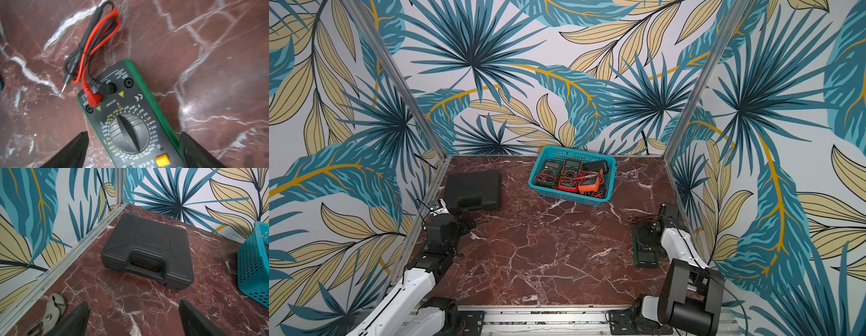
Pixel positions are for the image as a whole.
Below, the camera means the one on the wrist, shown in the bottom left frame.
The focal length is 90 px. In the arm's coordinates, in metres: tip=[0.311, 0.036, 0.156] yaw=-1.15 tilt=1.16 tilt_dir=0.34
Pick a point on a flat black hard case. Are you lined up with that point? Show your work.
Flat black hard case: at (147, 249)
Spot straight below the gripper: (122, 320)
Gap right in the picture: about 0.047 m
Gap up in the picture: about 0.138 m
Picture right, in the arm's axes = (cos(yaw), sin(yaw)) = (cos(-1.15), sin(-1.15)) = (0.408, -0.913)
Picture up, in the arm's axes = (-sin(yaw), cos(yaw)) = (0.913, 0.408)
Move = gap right * picture right + gap up * picture up = 0.047 * (0.408, -0.913) + 0.138 * (0.913, 0.408) = (0.145, 0.013) m
Target = tip + move = (0.311, 0.036) + (0.145, 0.013) = (0.456, 0.049) m
Distance to move = sqrt(0.145^2 + 0.013^2) = 0.146 m
Lined up (within 0.02 m)? 0.146 >= 0.02, so no
